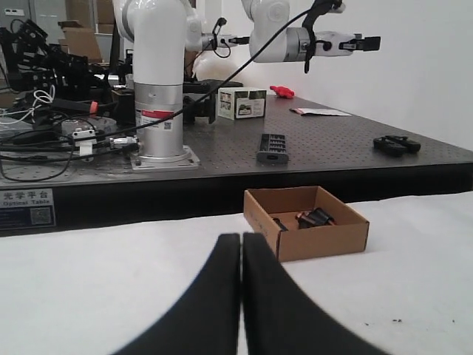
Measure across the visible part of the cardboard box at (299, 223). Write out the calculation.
Physical span ≈ 18.2 cm
Endpoints: (250, 226), (367, 220)
Span in pixels = √((367 − 250)² + (226 − 220)²) = 117 px
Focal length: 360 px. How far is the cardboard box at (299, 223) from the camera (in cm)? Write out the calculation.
Depth = focal length × physical span / span in pixels = 360 × 18.2 / 117 = 56.0 cm
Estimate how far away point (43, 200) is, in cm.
61.2
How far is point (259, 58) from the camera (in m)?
0.832
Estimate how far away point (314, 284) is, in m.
0.478
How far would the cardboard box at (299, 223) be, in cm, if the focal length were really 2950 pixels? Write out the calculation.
Depth = focal length × physical span / span in pixels = 2950 × 18.2 / 117 = 458.9 cm
